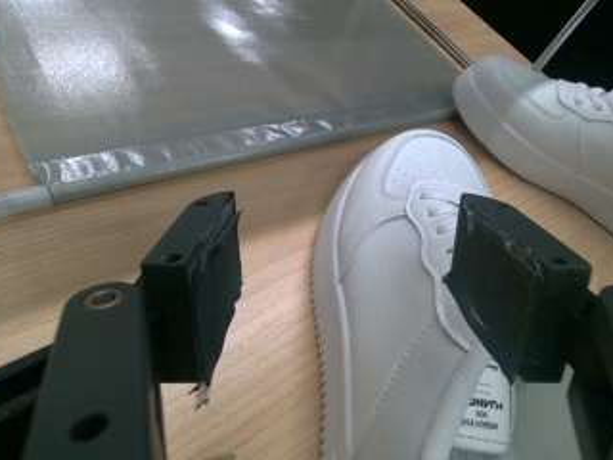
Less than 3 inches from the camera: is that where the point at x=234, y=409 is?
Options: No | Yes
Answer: No
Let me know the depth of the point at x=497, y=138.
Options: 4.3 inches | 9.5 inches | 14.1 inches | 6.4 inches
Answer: 14.1 inches
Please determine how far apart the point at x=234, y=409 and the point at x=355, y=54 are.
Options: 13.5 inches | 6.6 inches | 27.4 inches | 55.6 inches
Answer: 13.5 inches
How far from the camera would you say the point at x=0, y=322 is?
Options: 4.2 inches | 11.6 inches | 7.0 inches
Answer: 7.0 inches
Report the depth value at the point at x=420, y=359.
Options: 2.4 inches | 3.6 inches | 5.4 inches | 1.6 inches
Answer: 5.4 inches
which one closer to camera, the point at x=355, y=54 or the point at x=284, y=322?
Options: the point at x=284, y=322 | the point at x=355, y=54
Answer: the point at x=284, y=322
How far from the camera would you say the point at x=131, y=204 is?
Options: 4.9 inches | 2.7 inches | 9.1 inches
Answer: 9.1 inches
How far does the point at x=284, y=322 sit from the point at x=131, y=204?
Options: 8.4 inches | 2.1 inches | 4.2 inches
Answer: 4.2 inches
